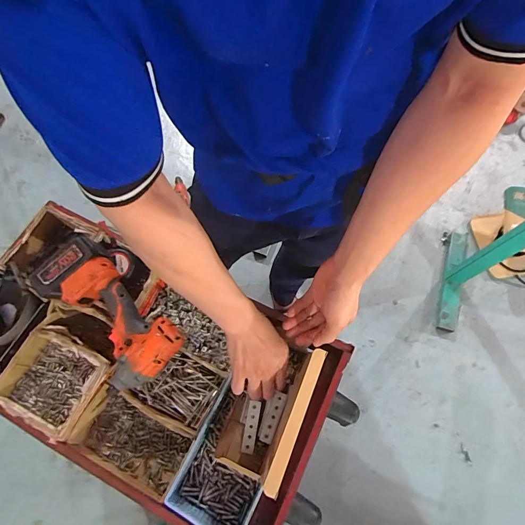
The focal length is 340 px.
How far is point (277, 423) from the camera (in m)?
0.465
